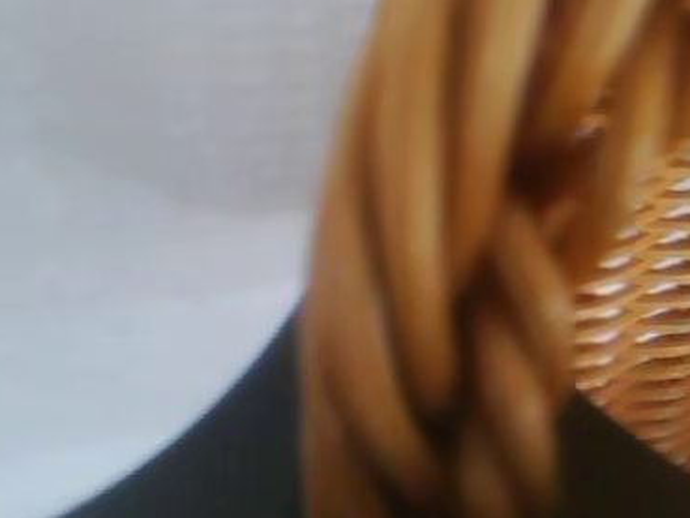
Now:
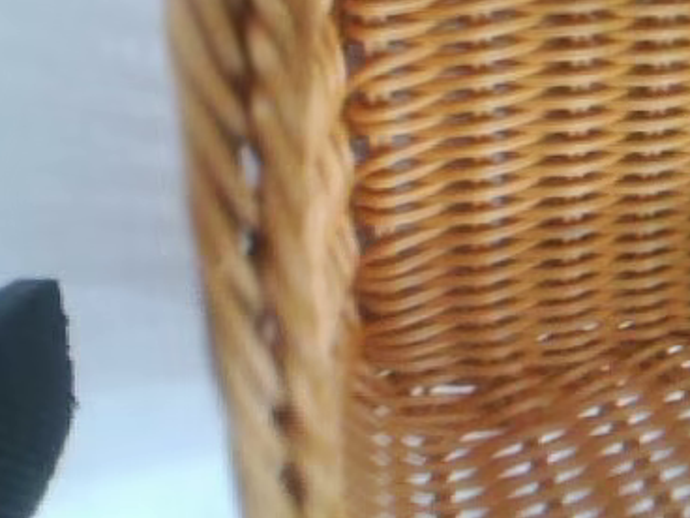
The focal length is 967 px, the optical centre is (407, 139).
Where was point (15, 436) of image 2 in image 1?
on the gripper
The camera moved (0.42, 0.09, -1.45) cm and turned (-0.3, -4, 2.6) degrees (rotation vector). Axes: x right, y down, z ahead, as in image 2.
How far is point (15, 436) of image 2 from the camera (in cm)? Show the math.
Same point in image 1: it moves with the camera, so can't triangulate
Depth ≈ 10.9 cm
